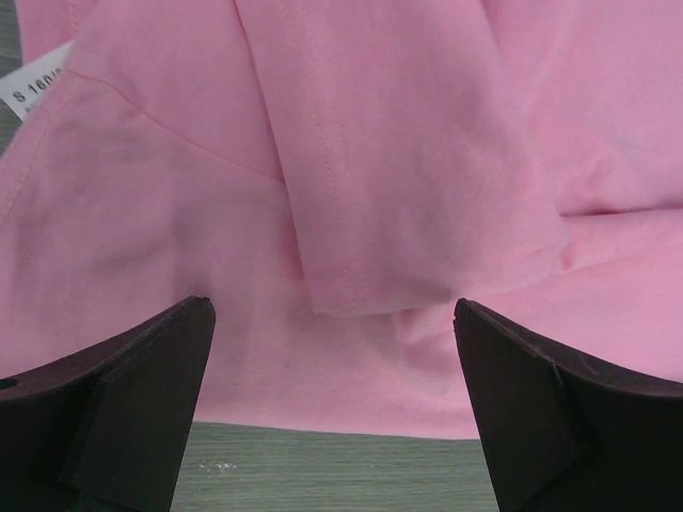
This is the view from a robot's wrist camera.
1. Would a rightward sideways sweep of the gripper, in the camera's view, be the direction that could clip the white label located at (27, 84)?
no
2. If the camera panned left, would the white label located at (27, 84)'s distance from the centre of the view grow?
no
